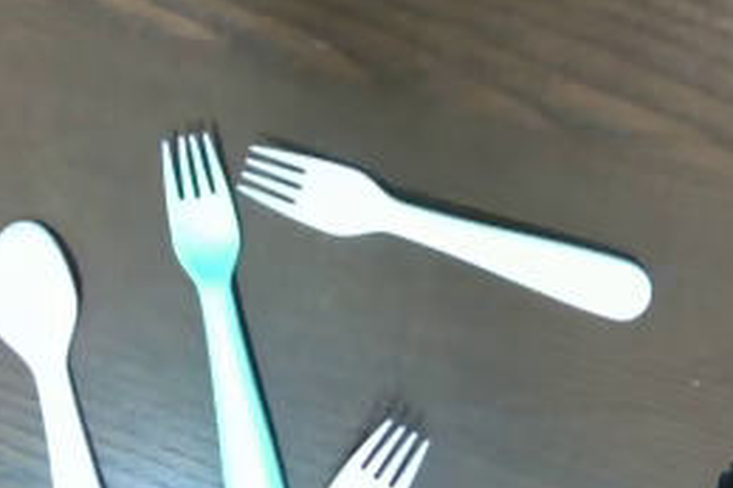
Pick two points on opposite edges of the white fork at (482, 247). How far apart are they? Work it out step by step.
Real span ≈ 16.0 cm
Opposite edges: (247, 170), (645, 301)
Span in the image = √((645 - 247)² + (301 - 170)²) = 419 px
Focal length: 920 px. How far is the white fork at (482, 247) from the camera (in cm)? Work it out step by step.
Distance = focal length · real span / span in the image = 920 · 16.0 / 419 = 35.1 cm
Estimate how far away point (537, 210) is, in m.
0.355
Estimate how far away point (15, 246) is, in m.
0.354
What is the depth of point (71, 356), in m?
0.350
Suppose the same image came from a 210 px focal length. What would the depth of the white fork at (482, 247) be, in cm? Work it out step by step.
Distance = focal length · real span / span in the image = 210 · 16.0 / 419 = 8.0 cm
